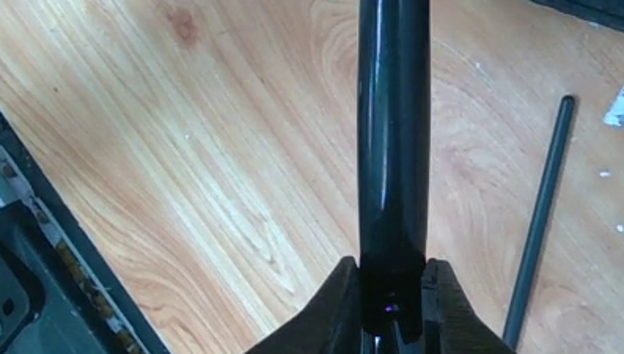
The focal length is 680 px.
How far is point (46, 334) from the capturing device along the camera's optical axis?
373mm

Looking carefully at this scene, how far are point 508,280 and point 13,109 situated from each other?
0.254 metres

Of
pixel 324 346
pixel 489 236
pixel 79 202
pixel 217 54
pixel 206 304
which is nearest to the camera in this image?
pixel 324 346

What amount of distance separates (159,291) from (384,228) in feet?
0.694

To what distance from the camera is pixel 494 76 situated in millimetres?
217

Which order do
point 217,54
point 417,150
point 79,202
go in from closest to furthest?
point 417,150, point 217,54, point 79,202

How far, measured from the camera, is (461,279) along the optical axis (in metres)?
0.237

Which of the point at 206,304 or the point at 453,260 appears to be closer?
the point at 453,260

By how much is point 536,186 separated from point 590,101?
0.033 m

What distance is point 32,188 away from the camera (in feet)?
1.207

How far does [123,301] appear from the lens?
1.137 ft

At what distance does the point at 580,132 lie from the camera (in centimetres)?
20.5

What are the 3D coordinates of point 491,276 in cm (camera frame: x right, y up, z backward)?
(6.3, -3.5, -23.1)

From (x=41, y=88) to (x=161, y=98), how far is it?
2.88 inches

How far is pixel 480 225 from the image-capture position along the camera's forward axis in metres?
0.230

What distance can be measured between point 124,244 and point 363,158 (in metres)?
0.221

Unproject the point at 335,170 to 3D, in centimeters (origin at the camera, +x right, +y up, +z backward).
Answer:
(1.0, 0.2, -25.8)

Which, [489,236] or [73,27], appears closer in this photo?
[489,236]

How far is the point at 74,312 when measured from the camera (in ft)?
1.179

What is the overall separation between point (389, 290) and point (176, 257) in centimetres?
19.3

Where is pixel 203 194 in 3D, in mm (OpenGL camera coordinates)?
(-44, -7, -296)

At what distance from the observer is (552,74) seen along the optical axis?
20.6 centimetres

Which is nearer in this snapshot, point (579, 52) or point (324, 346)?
point (324, 346)
